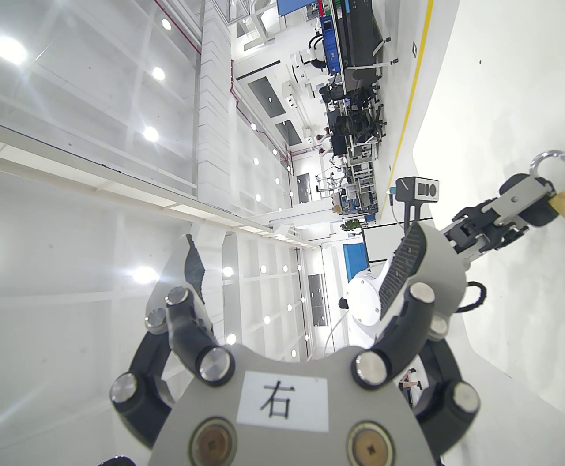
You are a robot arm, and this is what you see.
From the camera's viewpoint, the closer of the spot at pixel <104, 341> and the spot at pixel <320, 228> is the spot at pixel <104, 341>.
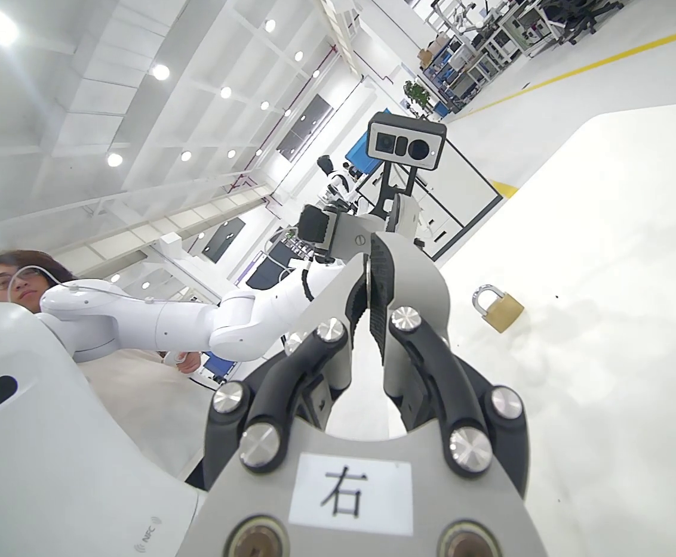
From the camera's viewpoint, the closer of the spot at pixel <595, 75> and the spot at pixel <580, 18> is the spot at pixel <595, 75>.
